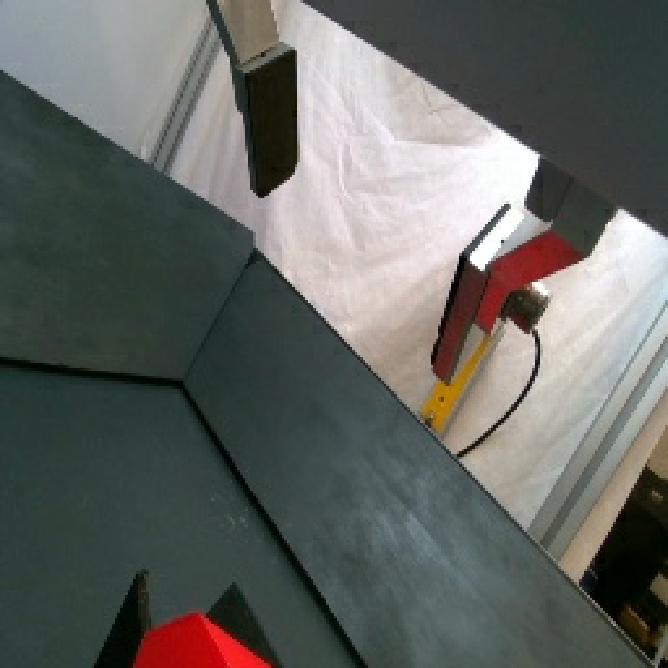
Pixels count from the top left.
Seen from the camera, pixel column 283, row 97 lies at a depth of 13.3cm.
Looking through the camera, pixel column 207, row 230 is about 59.5cm away.
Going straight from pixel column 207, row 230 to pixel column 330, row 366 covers 23.4cm.
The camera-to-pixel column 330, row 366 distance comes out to 55.2cm.
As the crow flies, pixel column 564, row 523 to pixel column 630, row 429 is 10.8cm.
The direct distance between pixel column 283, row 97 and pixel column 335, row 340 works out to 44.7cm.
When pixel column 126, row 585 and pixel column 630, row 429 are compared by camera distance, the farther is pixel column 630, row 429.
